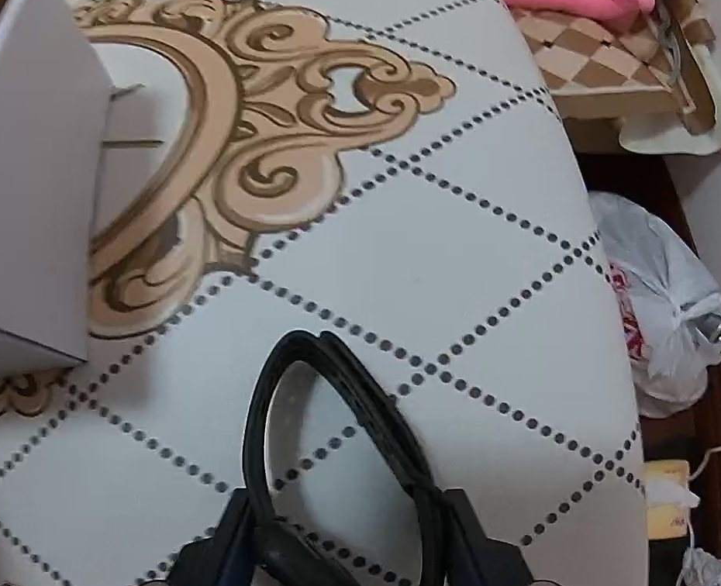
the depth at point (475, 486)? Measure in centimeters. In camera coordinates, point (475, 486) has a depth of 12.3 cm.
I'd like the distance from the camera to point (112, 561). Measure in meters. Point (112, 561) is at a depth of 0.113 m.
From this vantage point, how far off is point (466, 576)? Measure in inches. Seen from the camera, point (466, 576) lies at a depth of 3.3 in.
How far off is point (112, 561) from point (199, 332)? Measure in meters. Measured point to point, point (199, 332) and point (112, 561) are 0.076 m apart.
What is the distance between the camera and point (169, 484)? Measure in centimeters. Point (169, 484) lies at roughly 12.1 cm from the camera.
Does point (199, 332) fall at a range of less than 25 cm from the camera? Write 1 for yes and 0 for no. 1
